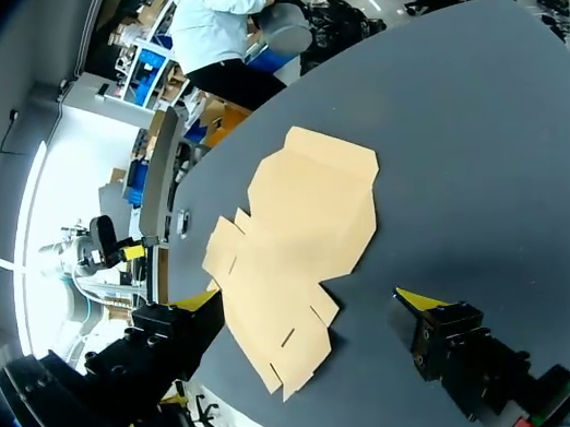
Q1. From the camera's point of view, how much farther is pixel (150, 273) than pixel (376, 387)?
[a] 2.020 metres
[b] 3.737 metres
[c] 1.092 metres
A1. [c] 1.092 metres

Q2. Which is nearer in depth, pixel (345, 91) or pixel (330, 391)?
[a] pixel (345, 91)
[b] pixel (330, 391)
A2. [b] pixel (330, 391)

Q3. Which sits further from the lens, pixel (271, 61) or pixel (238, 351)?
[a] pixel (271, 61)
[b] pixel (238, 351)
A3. [a] pixel (271, 61)

